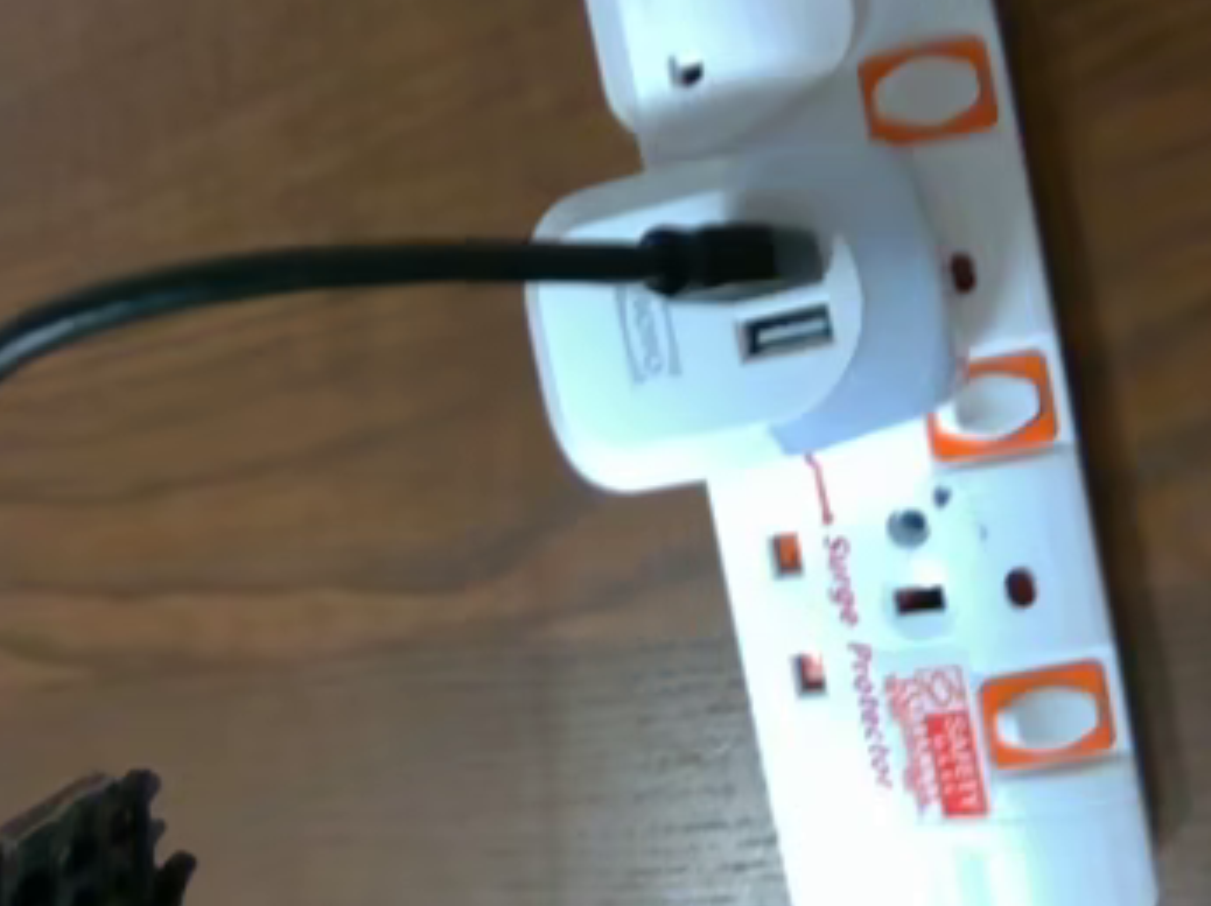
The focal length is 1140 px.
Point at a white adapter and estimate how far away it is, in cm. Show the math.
Location: (796, 26)
Edge pixels: (581, 467), (1062, 374)
Span in the image = √((1062 − 581)² + (467 − 374)²) = 490 px
Actual span ≈ 8.2 cm
Distance from the camera = focal length × actual span / span in the image = 1140 × 8.2 / 490 = 19.1 cm
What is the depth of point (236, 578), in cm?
28.4
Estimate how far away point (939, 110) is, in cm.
18.9
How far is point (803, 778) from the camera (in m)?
0.209
